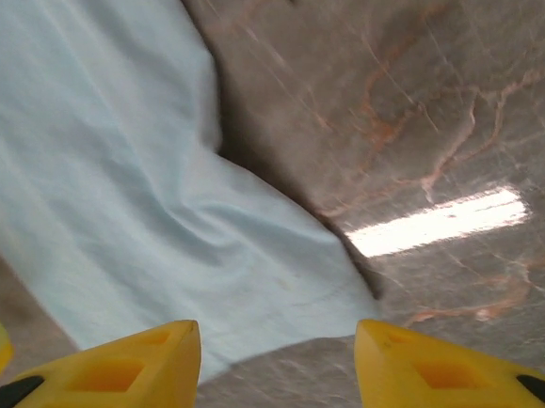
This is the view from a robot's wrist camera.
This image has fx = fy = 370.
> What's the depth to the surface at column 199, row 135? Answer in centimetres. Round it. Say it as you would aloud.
seventeen centimetres
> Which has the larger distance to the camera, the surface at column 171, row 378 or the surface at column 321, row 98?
the surface at column 321, row 98
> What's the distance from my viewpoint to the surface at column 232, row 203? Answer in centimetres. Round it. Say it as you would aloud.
eighteen centimetres
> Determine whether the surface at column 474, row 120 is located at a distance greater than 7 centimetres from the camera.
yes
